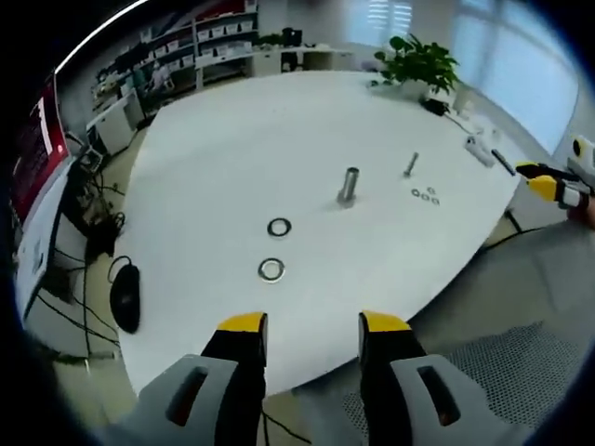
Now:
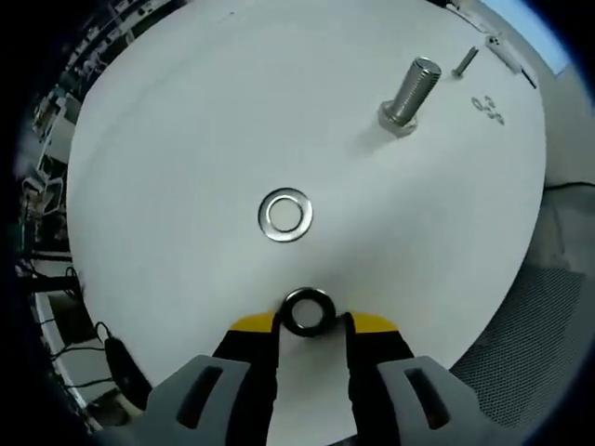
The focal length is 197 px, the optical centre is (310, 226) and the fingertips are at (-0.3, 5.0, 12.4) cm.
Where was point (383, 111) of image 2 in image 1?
[339, 193]
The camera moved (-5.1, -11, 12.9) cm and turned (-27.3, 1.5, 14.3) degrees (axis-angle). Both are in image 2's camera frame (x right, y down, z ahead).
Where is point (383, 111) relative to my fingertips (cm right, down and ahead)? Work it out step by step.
Match in image 1: (339, 193)
Lens distortion: too large to triangulate
Depth by eye ≈ 13.0 cm
Right of the camera ≈ 5.8 cm
Down from the camera ≈ -9.2 cm
From the fingertips = (right, down, depth) - fingertips = (5.8, -9.2, 13.0) - (-0.3, 5.0, 12.4) = (6.1, -14.2, 0.6) cm
Would closing now pinch that exact spot? no
